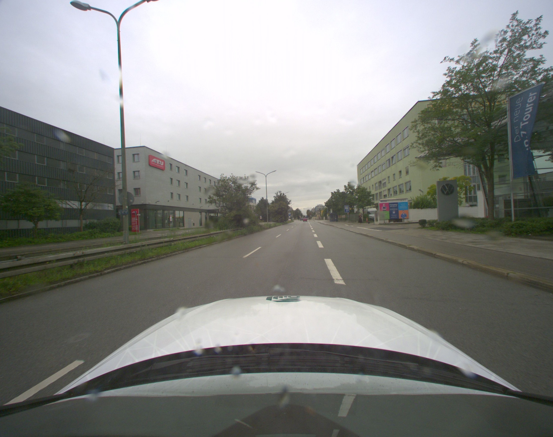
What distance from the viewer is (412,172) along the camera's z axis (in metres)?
36.3

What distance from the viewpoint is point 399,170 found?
41.3m

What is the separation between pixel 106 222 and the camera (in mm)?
24921

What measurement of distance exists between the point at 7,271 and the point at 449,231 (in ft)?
65.3

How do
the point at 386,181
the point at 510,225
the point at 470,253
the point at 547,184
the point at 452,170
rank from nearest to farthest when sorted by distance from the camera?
the point at 470,253, the point at 510,225, the point at 547,184, the point at 452,170, the point at 386,181

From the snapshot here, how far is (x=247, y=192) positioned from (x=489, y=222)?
1749 cm

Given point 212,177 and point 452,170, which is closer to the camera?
point 452,170

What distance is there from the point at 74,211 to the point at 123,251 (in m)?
22.6

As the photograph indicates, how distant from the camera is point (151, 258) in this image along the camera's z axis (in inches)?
304

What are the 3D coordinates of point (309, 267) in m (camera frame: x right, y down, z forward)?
(0.90, 1.54, 6.40)

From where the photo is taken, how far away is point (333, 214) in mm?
59554

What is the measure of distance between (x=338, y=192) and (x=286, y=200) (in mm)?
14691

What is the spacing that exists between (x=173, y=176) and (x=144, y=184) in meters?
8.86

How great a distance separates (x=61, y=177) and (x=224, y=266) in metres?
26.5

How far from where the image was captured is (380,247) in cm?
1020

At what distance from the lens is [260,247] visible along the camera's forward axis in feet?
36.3

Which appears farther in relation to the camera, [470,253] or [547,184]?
[547,184]

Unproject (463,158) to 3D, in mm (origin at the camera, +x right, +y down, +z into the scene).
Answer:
(12039, -3784, 13586)

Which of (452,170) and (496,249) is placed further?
(452,170)

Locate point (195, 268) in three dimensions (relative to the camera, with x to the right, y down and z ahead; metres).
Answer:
(-2.68, 1.58, 6.51)

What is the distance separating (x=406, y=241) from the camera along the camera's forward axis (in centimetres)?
1124

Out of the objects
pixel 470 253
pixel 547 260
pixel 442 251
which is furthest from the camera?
pixel 442 251

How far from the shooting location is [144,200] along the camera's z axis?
123 feet
